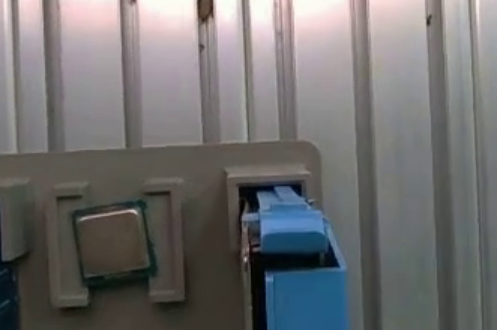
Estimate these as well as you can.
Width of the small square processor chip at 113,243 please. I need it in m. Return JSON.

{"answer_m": 0.035}

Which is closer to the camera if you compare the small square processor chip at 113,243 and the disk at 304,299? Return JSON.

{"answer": "disk"}

